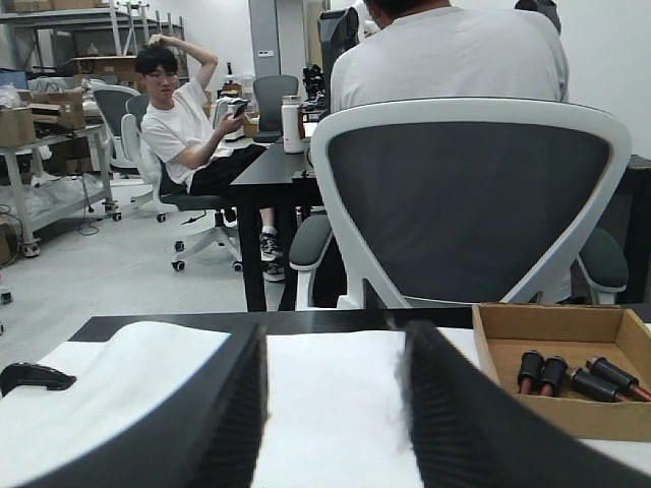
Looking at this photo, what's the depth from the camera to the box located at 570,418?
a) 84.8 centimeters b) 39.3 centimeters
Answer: b
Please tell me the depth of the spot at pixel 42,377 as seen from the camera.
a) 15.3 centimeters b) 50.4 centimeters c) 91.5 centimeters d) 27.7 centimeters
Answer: b
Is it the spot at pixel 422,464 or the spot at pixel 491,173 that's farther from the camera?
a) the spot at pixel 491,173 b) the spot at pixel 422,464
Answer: a
